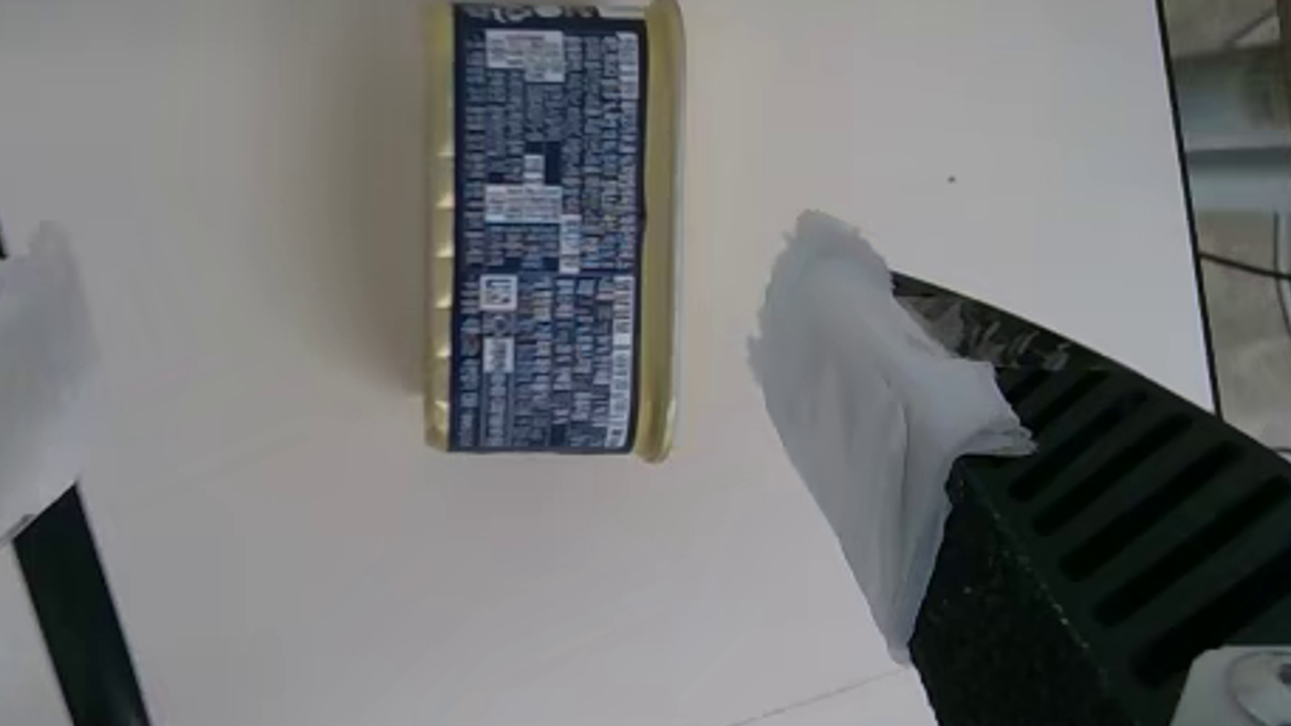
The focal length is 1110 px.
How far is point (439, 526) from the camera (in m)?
0.282
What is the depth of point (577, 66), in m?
0.212
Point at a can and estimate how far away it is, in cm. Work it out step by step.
Location: (549, 230)
Endpoints: (551, 452), (555, 6)
Size in the image = sqrt((555 - 551)**2 + (452 - 6)**2) = 446 px
Actual size ~ 8.8 cm
Depth = focal length * actual size / size in the image = 1110 * 8.8 / 446 = 21.9 cm
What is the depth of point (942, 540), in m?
0.083
